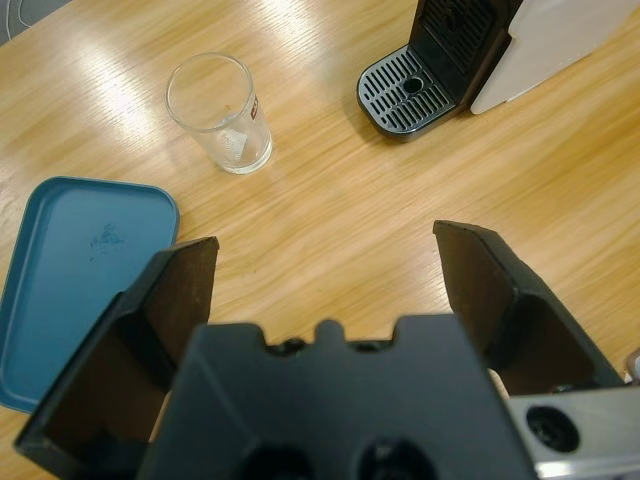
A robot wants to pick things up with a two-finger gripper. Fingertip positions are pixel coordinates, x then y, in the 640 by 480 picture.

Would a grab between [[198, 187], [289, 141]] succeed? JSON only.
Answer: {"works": false, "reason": "misses"}

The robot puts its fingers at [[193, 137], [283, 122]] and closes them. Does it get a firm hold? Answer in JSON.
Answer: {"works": false, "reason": "finger_hits_object"}

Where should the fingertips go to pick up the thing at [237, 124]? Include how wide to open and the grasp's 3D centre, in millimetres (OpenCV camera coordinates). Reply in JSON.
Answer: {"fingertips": [[173, 131], [260, 80]], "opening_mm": 90, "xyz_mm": [-98, -137, 265]}

